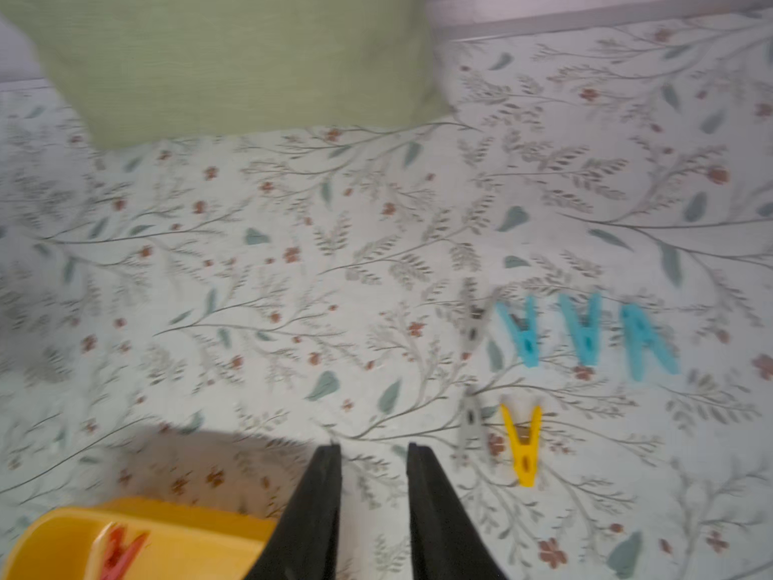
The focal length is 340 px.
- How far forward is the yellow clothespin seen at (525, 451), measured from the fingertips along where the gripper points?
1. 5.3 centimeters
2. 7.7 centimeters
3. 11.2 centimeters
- 3
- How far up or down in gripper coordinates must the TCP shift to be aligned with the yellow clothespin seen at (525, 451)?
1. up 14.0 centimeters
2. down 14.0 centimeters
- 2
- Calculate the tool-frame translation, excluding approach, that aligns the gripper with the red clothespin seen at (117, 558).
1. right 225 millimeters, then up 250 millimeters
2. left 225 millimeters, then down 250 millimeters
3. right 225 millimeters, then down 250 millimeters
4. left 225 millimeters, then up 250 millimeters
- 2
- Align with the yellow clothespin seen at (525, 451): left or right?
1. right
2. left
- 1
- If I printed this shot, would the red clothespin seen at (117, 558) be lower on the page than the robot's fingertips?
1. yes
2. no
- 1
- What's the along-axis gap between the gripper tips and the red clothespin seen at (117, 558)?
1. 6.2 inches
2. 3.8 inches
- 2
